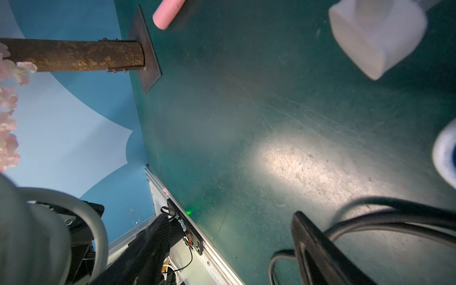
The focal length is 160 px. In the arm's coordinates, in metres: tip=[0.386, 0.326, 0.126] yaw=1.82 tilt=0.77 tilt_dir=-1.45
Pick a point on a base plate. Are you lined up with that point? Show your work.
Base plate: pixel (149, 74)
Where the gripper would land if it went straight down: (304, 154)
Offset right in the image ≈ -0.380 m
Offset up in the image ≈ 0.064 m
Image right, in the arm's axes = (cos(yaw), sin(yaw)) = (cos(1.82), sin(1.82)) = (-0.247, 0.969)
Image up, in the arm's axes = (-sin(yaw), cos(yaw)) = (-0.969, -0.247)
Move = offset right · image right + offset up · image up = -0.380 · (-0.247, 0.969) + 0.064 · (-0.969, -0.247) = (0.032, -0.384) m
Target = tip + move = (0.386, 0.326) + (0.032, -0.384) = (0.418, -0.058) m
Distance to move = √(0.032² + (-0.384)²) = 0.385 m
Lined up (within 0.02 m)? 0.385 ≥ 0.02, so no
